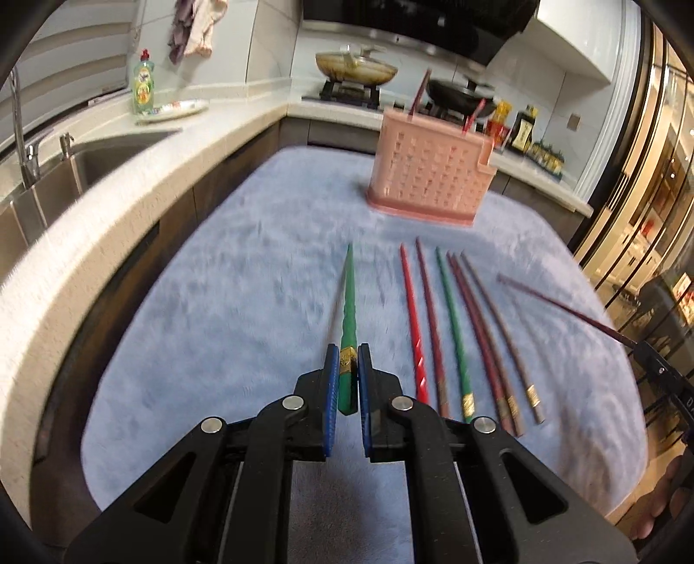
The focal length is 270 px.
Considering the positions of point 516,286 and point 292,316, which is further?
point 516,286

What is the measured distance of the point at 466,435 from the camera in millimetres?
62

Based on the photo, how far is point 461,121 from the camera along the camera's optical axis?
893mm

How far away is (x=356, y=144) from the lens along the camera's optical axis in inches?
29.78

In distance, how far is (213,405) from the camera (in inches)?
6.22

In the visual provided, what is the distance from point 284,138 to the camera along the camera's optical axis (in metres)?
0.74

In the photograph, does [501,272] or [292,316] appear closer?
[292,316]

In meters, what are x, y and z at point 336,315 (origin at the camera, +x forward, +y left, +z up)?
(0.236, 0.010, -0.030)

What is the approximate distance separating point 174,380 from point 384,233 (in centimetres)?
28.9

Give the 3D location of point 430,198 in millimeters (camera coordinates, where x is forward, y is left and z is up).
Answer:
(368, -122, 123)

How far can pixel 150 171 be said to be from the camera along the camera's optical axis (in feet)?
0.78

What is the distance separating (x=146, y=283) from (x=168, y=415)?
0.18m

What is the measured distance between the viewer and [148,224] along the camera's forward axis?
8.88 inches

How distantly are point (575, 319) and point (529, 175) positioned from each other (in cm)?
71.3

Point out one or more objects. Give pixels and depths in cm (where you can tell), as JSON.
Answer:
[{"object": "sink", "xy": [96, 161]}, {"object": "blue cloth", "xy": [243, 278], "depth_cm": 24.7}, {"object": "dish soap bottle", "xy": [142, 85]}, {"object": "green chopstick", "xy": [348, 304]}, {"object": "pink perforated holder", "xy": [427, 174], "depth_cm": 33.9}]

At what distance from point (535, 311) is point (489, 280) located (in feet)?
0.26

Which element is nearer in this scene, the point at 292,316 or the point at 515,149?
the point at 292,316

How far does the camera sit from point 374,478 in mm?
143
